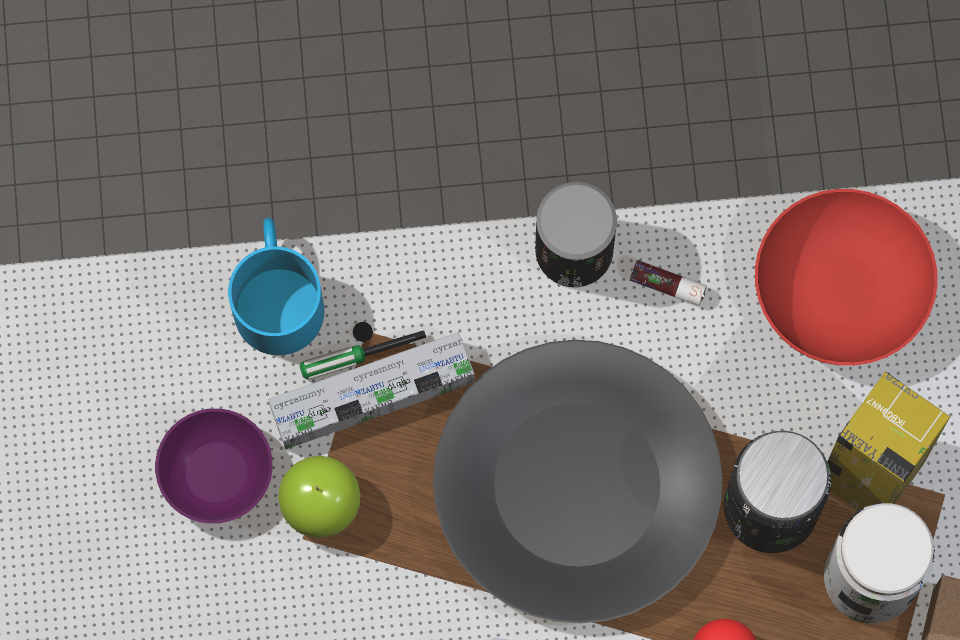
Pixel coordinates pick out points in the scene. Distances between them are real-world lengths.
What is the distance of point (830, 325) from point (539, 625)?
1.298 feet

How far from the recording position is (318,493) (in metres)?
3.298

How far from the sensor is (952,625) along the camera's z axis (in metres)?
3.263

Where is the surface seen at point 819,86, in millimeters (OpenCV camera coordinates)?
(406, -279, 4326)

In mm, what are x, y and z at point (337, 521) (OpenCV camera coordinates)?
(-130, 184, 3307)

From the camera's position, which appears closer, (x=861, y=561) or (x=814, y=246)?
(x=861, y=561)

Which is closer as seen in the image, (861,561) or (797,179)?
(861,561)

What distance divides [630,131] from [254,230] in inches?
18.24

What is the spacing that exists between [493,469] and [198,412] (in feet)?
0.917

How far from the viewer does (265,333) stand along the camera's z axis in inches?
131.08

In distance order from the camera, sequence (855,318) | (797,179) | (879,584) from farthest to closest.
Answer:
(797,179)
(855,318)
(879,584)

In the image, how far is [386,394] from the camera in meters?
3.353

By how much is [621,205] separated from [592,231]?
0.978 metres

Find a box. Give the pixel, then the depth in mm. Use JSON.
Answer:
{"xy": [884, 444], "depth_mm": 3169}

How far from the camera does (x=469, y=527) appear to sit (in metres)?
3.345

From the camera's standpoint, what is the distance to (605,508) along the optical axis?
336.1 centimetres

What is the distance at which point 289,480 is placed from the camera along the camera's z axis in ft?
10.867

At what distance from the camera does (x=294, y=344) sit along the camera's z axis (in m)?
3.374
